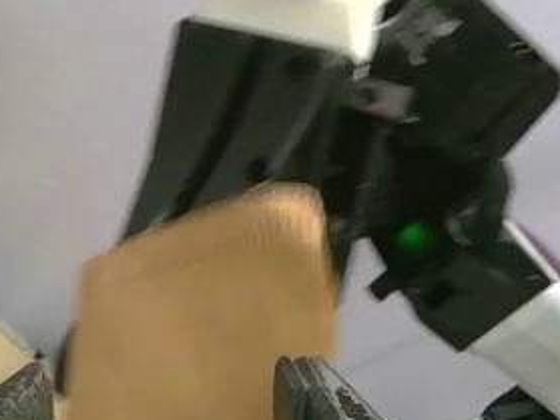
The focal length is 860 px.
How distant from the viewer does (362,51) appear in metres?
0.281

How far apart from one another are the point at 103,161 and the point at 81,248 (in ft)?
0.291

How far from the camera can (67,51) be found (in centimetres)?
73.6

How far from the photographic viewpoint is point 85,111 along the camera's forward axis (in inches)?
29.65

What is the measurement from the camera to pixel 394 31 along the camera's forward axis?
1.102 ft

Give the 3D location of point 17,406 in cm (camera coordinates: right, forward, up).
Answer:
(-3.5, 11.2, -2.6)

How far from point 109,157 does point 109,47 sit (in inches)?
3.87

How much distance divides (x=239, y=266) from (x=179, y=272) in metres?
0.013

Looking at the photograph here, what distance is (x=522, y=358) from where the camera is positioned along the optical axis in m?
0.460

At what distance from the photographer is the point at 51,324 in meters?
0.826

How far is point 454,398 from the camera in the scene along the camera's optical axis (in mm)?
825

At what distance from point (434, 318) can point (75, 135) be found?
17.99 inches

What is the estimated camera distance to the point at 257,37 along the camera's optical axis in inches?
10.57

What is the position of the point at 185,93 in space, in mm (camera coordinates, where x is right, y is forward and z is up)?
(-30, 266, 36)

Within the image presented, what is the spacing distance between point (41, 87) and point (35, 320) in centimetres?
23.0

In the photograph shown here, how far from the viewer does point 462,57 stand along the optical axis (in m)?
0.333

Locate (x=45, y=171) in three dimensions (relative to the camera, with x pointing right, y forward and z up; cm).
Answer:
(-21.5, 77.3, 3.5)
